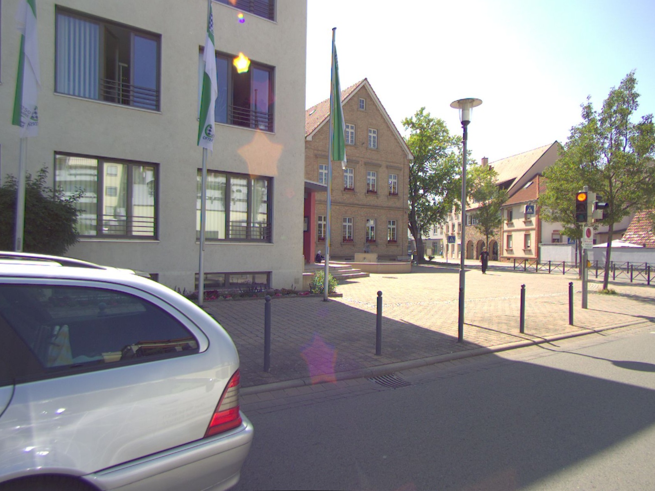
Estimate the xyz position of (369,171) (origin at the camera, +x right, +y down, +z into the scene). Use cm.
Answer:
(368, -637, 3620)

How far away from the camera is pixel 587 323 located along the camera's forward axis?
869 cm

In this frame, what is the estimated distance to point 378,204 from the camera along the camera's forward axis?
120 feet

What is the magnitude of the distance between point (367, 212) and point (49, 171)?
2866 cm

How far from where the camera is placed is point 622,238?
41.6 meters

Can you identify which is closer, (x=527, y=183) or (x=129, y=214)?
(x=129, y=214)

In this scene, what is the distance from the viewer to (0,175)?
8397mm

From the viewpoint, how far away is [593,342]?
7238mm

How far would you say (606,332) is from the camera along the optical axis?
27.1 feet

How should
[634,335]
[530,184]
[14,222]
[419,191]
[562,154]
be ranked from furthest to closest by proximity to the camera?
[530,184] > [419,191] > [562,154] > [634,335] > [14,222]

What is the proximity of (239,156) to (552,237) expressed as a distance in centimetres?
4971

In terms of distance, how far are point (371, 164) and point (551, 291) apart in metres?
23.3

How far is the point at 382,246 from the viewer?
36.9 m

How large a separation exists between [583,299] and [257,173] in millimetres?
10581

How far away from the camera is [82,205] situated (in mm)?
9727

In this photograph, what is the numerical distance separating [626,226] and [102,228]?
47.9 metres

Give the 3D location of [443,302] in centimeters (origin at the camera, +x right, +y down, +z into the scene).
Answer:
(308, 147, 1091)

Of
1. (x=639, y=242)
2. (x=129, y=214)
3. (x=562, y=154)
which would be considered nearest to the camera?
(x=129, y=214)

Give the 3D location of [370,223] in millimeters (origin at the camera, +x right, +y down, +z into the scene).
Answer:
(3818, -1958, 36814)

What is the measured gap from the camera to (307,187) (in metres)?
20.1

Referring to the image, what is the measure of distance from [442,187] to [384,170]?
28.2ft

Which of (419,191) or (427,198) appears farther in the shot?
(427,198)
